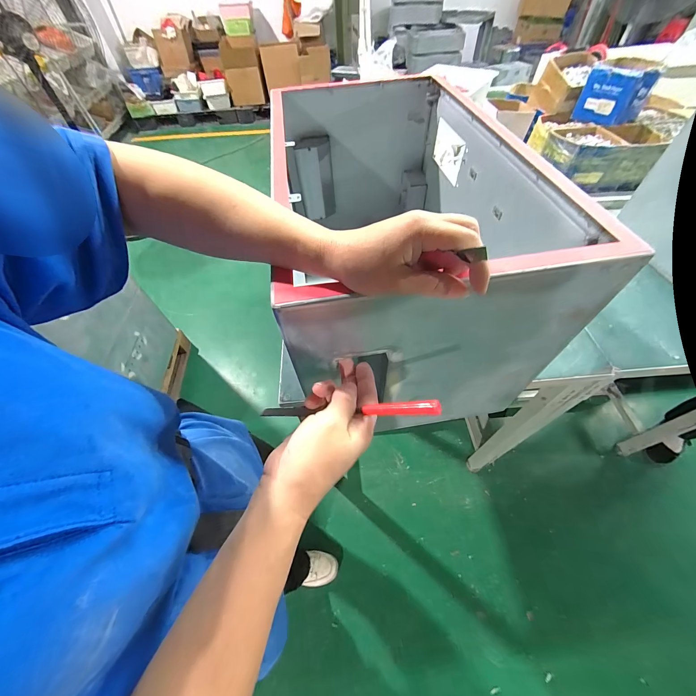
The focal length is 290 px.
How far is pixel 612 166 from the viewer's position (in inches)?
31.66

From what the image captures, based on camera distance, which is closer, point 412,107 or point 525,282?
point 525,282

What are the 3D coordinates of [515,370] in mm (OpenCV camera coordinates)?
(205, 28, 361)

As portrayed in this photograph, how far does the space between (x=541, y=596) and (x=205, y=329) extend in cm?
175.5

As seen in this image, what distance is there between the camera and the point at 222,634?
16.8 cm

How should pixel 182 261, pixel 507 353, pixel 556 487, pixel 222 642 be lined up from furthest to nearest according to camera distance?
pixel 182 261, pixel 556 487, pixel 507 353, pixel 222 642

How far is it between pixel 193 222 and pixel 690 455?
1715mm

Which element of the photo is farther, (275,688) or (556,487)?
(556,487)

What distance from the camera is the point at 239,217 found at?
218 mm

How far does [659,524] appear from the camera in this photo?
1.034 metres

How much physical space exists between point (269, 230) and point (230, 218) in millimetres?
31

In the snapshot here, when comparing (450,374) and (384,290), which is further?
(450,374)

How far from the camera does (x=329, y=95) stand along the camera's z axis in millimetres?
528

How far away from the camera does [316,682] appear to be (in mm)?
816

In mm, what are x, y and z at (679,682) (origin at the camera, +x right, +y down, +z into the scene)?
(901, 909, 797)

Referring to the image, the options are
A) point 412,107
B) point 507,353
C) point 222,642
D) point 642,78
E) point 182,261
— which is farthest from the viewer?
point 182,261

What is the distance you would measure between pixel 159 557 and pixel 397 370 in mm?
244

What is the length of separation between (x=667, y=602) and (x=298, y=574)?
116.3 cm

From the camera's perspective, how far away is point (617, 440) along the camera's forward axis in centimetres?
115.0

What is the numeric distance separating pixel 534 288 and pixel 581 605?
1.172m

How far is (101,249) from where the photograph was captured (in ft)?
0.762

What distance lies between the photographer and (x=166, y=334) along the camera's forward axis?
130.0 centimetres

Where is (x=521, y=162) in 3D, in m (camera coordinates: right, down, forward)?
(0.215, -0.230, 0.364)
